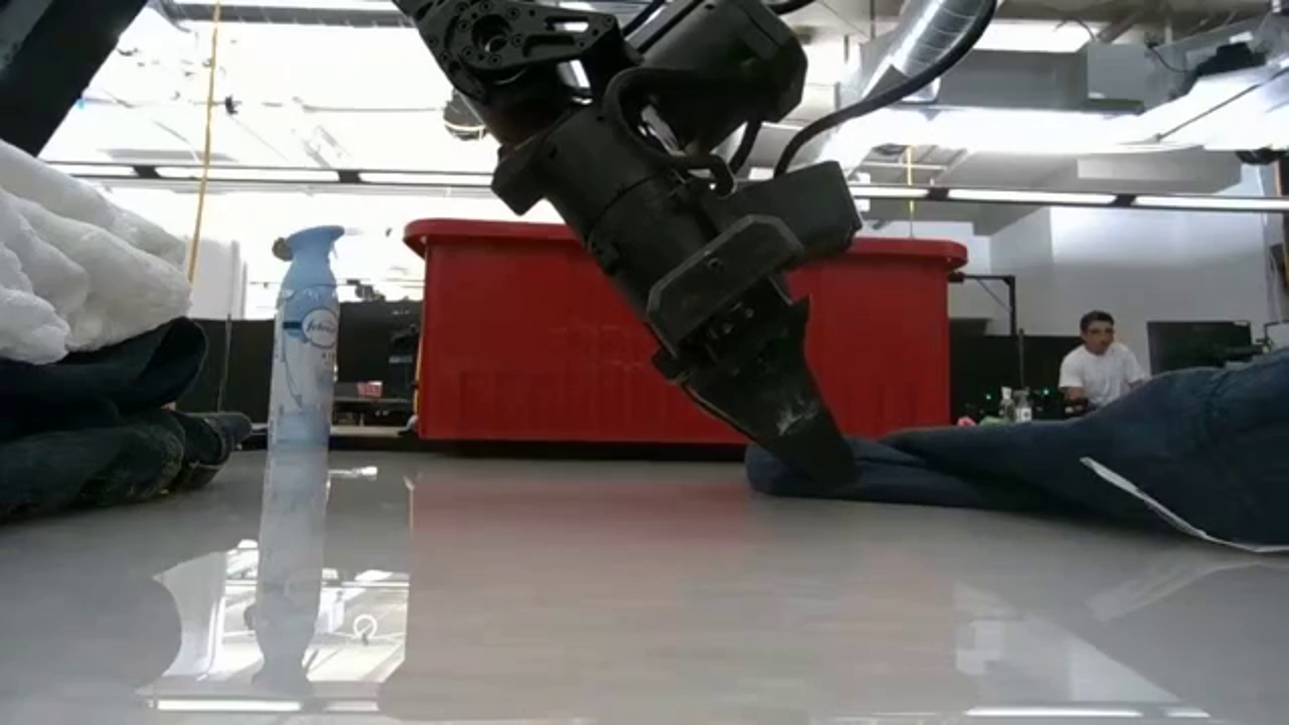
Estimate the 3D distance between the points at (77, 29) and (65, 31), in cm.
0.6
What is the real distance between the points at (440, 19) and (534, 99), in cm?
5.9
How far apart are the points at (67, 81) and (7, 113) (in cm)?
3.5
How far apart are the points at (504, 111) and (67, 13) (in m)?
0.26
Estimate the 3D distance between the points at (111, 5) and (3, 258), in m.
0.16
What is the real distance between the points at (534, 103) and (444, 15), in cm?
5.9
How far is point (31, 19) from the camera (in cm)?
35.2
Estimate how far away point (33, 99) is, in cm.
37.0
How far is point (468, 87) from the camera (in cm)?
30.5
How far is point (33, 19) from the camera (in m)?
0.35
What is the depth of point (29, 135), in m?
0.38
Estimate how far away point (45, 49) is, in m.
0.36
